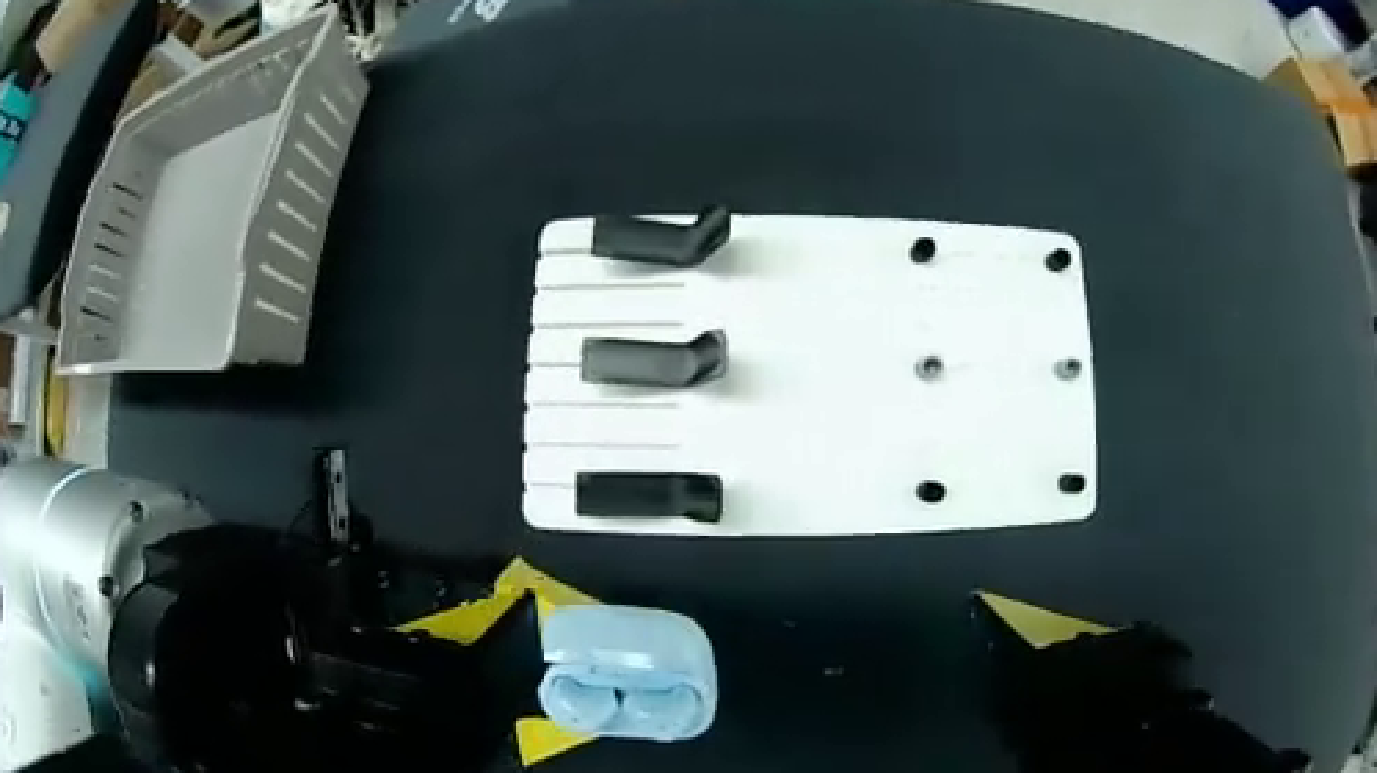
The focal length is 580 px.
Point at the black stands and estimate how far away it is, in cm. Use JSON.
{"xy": [658, 357], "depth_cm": 25.9}
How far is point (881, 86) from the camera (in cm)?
31.2
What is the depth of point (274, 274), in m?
0.254
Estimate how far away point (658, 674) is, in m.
0.134
